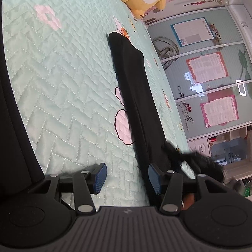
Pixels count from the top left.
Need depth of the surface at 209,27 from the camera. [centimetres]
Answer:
157.3 centimetres.
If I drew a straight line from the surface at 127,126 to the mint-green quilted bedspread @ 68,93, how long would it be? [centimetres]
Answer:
12.8 centimetres.
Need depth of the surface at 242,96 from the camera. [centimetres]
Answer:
170.2 centimetres.
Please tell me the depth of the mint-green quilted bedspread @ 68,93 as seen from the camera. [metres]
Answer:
0.143 metres.
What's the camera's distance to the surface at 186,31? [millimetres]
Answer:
1738 millimetres.
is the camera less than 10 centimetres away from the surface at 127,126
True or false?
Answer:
False.
